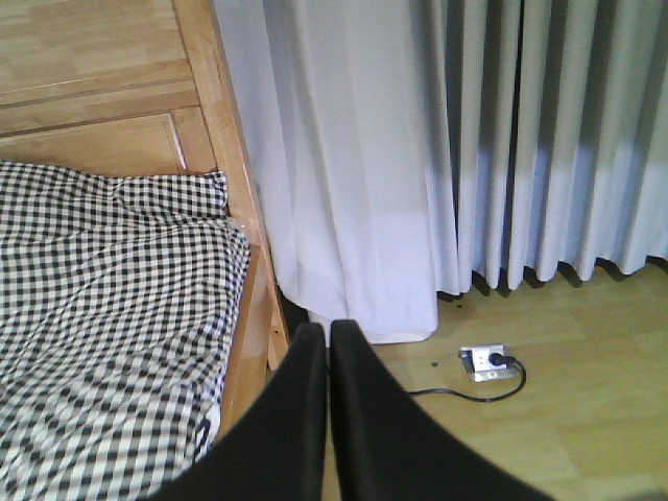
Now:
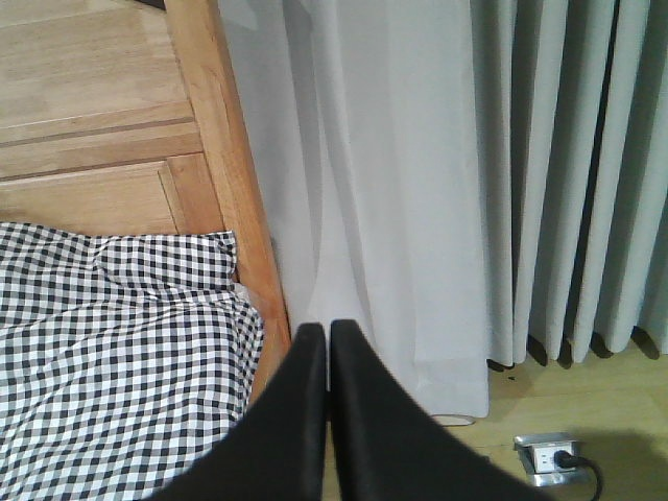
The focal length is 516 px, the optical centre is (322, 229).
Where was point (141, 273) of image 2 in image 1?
[151, 204]
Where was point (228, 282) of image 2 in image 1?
[221, 212]
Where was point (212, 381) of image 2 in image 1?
[213, 271]
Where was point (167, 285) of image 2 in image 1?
[172, 213]
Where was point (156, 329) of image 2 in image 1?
[167, 238]
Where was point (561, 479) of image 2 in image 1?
[494, 375]
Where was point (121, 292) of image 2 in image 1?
[136, 218]
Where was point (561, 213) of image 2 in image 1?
[492, 161]
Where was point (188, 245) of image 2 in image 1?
[188, 183]
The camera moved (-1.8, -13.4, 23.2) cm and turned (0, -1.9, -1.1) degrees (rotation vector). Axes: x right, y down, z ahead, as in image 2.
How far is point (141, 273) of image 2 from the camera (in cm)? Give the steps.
Same point in image 1: (151, 204)
Lens distortion: small
Corrected for the turn = (151, 204) rotated by (0, 1.9, 1.1) degrees = (170, 201)
Parallax in y = 201 − 273 = -72 px
Pixels from centre = 201 − 229 = -28 px
Depth = (focal length × move down − pixels from centre × move ahead) / parallax = (516 × (-13.4) − (-28) × 23.2) / (-72) = (-6914.4 − (-649.6)) / (-72) = -6264.8 / (-72) = 87.0 cm
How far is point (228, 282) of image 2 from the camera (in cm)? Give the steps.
Same point in image 1: (221, 212)
Lens distortion: small
Corrected for the turn = (221, 212) rotated by (0, 1.9, 1.1) degrees = (239, 210)
Parallax in y = 210 − 282 = -72 px
Pixels from centre = 210 − 229 = -19 px
Depth = (focal length × move down − pixels from centre × move ahead) / parallax = (516 × (-13.4) − (-19) × 23.2) / (-72) = (-6914.4 − (-440.8)) / (-72) = -6473.6 / (-72) = 89.9 cm
